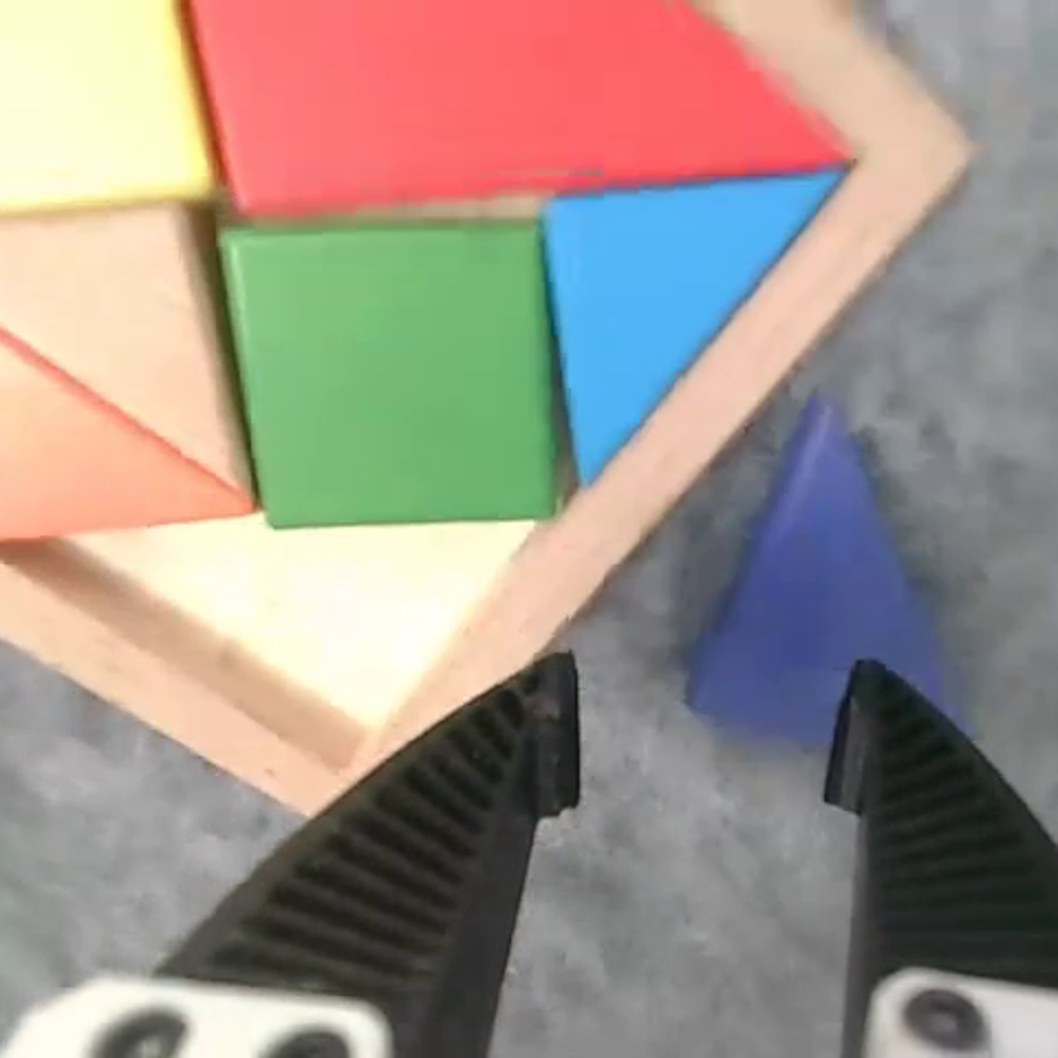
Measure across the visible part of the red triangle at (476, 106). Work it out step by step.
Actual size ~ 6.4 cm
Endpoints: (210, 106), (799, 106)
Size in pixels = 799 - 210 = 589 px
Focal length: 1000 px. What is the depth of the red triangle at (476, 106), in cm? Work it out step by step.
Distance from the camera = focal length * actual size / size in pixels = 1000 * 6.4 / 589 = 10.9 cm
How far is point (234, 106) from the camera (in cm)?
10.7
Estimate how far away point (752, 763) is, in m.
0.154
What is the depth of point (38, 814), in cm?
14.4
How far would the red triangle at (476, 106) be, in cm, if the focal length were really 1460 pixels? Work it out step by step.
Distance from the camera = focal length * actual size / size in pixels = 1460 * 6.4 / 589 = 15.9 cm
